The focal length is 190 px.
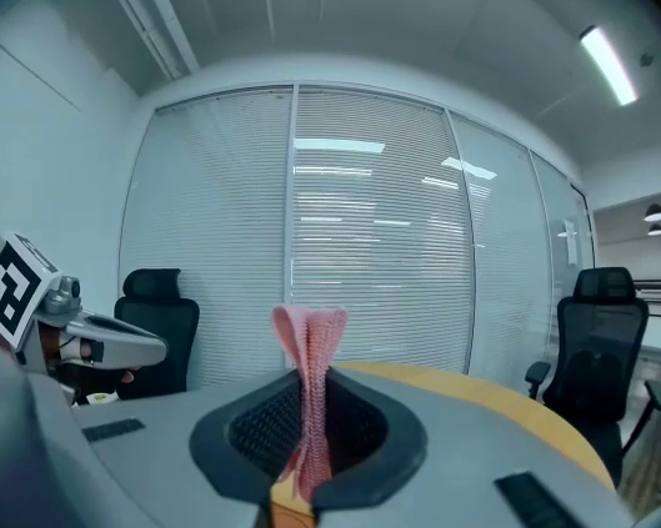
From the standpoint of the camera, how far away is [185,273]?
840 mm

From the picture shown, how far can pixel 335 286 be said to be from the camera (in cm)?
91.5

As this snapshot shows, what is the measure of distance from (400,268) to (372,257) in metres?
0.16

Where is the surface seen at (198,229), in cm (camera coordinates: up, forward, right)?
(19.6, 86.9, -69.8)

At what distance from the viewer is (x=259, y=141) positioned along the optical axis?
3.108 feet

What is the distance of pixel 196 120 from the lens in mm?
923

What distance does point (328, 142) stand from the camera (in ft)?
3.23

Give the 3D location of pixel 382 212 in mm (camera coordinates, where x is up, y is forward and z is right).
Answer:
(272, 975, 278)

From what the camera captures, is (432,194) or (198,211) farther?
(432,194)

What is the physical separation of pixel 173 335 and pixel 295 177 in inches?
38.57

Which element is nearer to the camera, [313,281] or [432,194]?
[313,281]

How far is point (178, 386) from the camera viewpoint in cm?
58.6

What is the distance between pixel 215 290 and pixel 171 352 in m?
0.37

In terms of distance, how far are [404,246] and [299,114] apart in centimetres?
100.2

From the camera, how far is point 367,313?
36.18 inches

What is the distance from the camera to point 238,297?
867 millimetres

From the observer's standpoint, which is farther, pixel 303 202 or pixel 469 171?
pixel 469 171

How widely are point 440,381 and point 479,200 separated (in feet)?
3.76

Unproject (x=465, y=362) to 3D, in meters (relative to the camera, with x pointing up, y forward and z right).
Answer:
(-0.598, 0.951, 0.850)

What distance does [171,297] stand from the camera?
70.9 cm

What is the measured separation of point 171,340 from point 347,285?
0.88 metres
